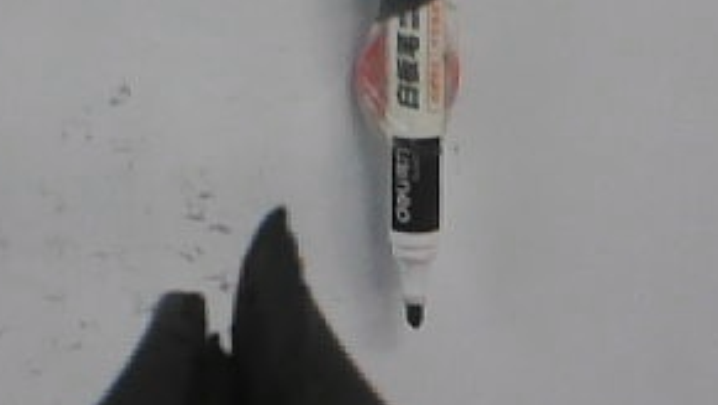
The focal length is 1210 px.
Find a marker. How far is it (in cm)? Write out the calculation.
Pixel: (405, 70)
Opposite edges: (356, 86), (457, 86)
Apparent size = 457 - 356 = 101 px
Physical size ≈ 2.8 cm
Depth = focal length · physical size / apparent size = 1210 · 2.8 / 101 = 33.5 cm
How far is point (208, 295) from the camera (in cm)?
36.5
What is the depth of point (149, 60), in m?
0.355
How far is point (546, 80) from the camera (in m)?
0.352
